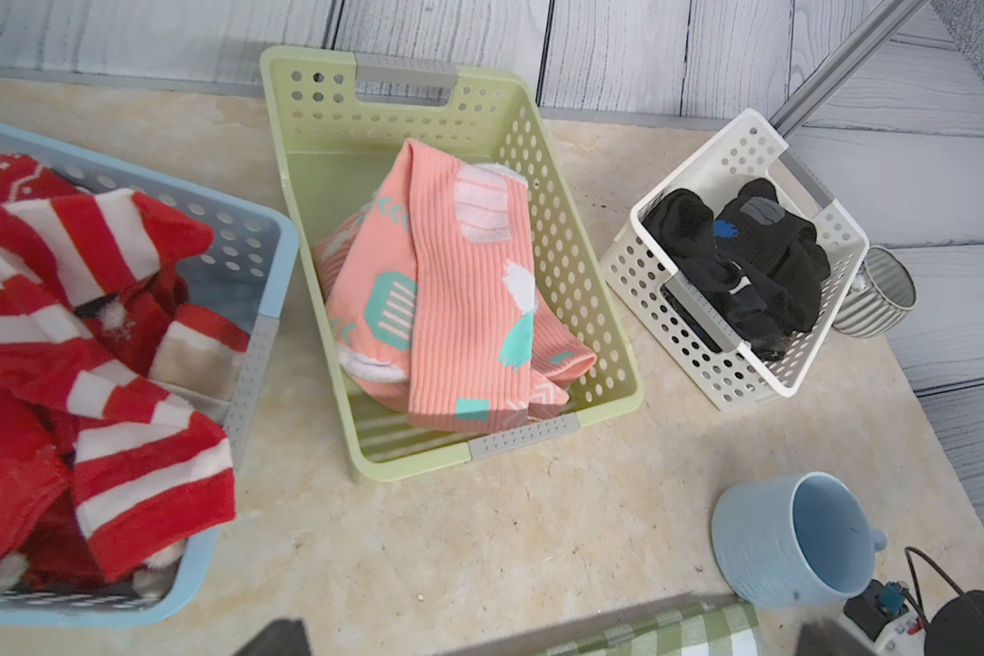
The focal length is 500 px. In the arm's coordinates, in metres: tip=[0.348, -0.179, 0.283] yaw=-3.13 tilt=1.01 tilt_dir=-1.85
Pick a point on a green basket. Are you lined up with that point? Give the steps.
Green basket: at (342, 130)
Spot straight below the gripper: (358, 632)
Gap right in the picture ≈ -0.068 m
Gap up in the picture ≈ 0.340 m
Picture right, in the arm's axes = (cos(yaw), sin(yaw)) = (cos(-3.13), sin(-3.13)) = (-1.000, -0.012)
Picture up, in the arm's axes = (-sin(yaw), cos(yaw)) = (0.012, -1.000)
Move = gap right × picture right + gap up × picture up = -0.068 × (-1.000, -0.012) + 0.340 × (0.012, -1.000) = (0.072, -0.339) m
Goal = tip + move = (0.348, -0.179) + (0.072, -0.339) = (0.420, -0.518) m
Distance to move = √(0.072² + (-0.339)²) = 0.347 m
Lined up (within 0.02 m)? 0.347 ≥ 0.02, so no
